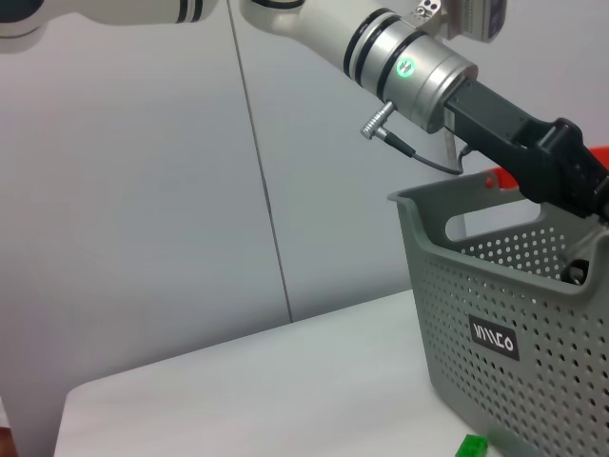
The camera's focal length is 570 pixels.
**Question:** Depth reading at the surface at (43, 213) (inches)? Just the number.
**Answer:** 29.7

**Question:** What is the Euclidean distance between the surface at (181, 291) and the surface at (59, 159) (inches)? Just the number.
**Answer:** 9.4

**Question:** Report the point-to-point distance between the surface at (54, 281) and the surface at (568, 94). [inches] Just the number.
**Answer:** 28.3

